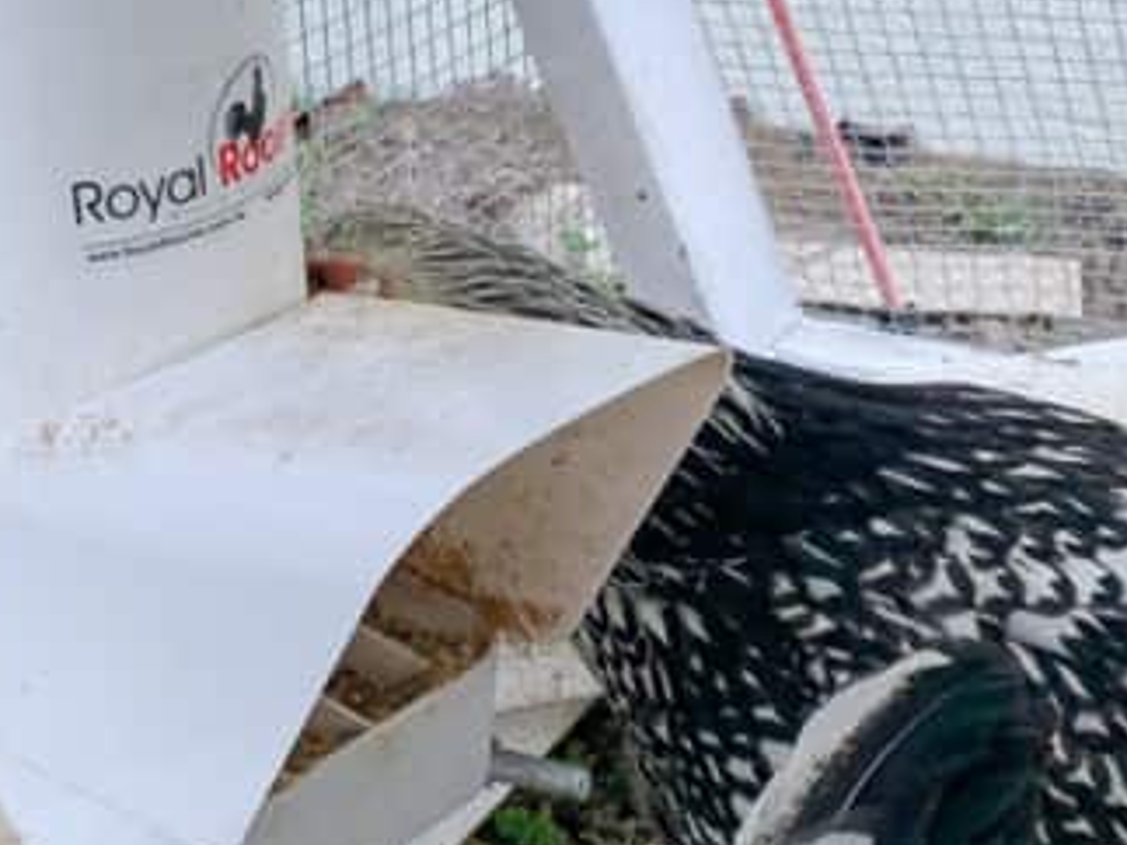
Operator: From this vantage point, how far off is the chicken feeder near <287, 595>?
Robot: 0.641 m
